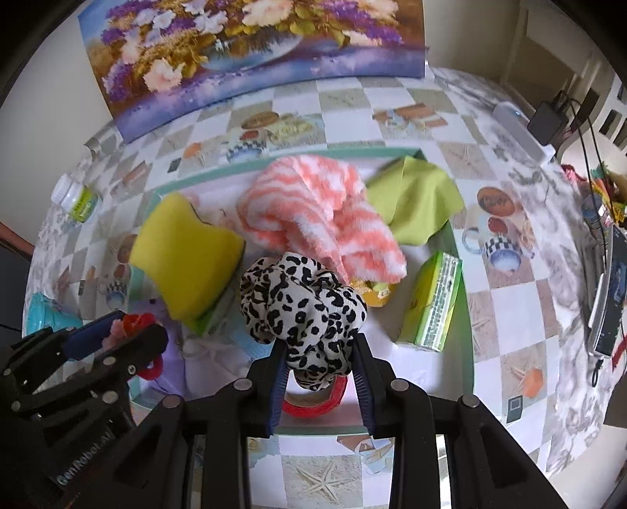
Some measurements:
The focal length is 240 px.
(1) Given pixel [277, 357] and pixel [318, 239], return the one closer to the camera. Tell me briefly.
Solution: I'd say pixel [277, 357].
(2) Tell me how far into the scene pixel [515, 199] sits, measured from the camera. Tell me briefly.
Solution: I'd estimate 20.0 cm.
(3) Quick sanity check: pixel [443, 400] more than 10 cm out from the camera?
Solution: no
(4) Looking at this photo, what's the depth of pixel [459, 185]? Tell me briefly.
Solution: 21.3 cm.
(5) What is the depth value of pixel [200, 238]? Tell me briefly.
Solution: 15.6 cm, roughly.
